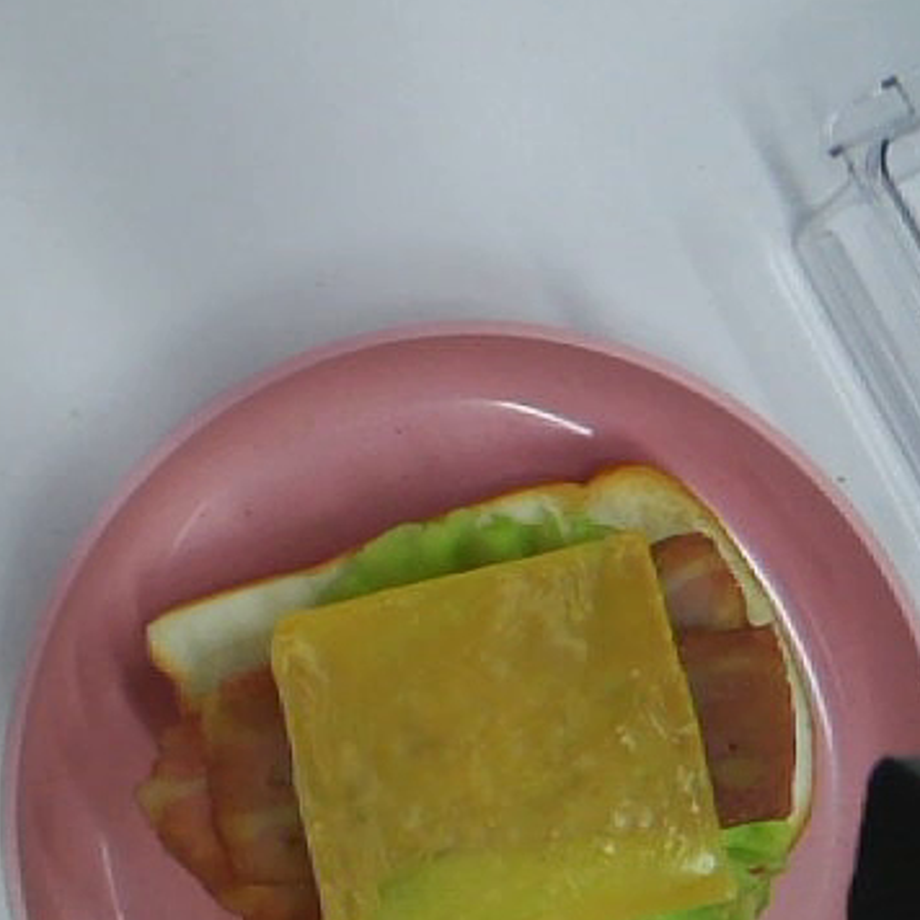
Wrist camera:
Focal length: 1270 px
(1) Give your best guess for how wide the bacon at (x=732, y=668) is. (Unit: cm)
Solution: about 2.0 cm
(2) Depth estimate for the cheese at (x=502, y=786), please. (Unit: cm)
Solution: about 26.7 cm
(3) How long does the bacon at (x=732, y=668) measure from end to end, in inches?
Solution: about 1.6 in
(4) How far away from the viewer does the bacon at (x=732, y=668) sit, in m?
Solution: about 0.277 m
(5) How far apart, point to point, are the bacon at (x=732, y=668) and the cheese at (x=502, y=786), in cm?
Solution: about 5.7 cm
